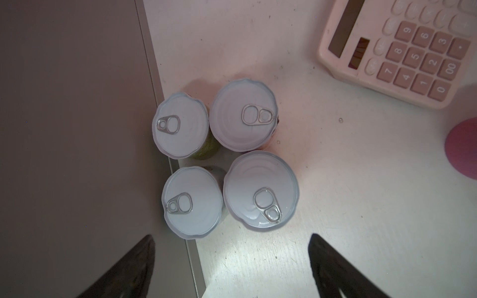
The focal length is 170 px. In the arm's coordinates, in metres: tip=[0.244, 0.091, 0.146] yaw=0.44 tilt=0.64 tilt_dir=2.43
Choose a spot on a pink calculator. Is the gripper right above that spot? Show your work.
Pink calculator: at (397, 49)
Where the gripper would land: (249, 210)
Error right in the picture ≈ 0.155 m
Error up in the picture ≈ 0.156 m
Picture right, in the arm's axes = (cos(yaw), sin(yaw)) = (cos(0.44), sin(0.44)) = (0.905, 0.426)
Picture up, in the arm's axes = (-sin(yaw), cos(yaw)) = (-0.426, 0.905)
Move = error right × picture right + error up × picture up = 0.155 × (0.905, 0.426) + 0.156 × (-0.426, 0.905) = (0.074, 0.207) m
Target = tip + move = (0.244, 0.091) + (0.074, 0.207) = (0.318, 0.298) m
Length of the move = √(0.074² + 0.207²) = 0.220 m
Lined up (within 0.02 m)? 0.220 ≥ 0.02, so no
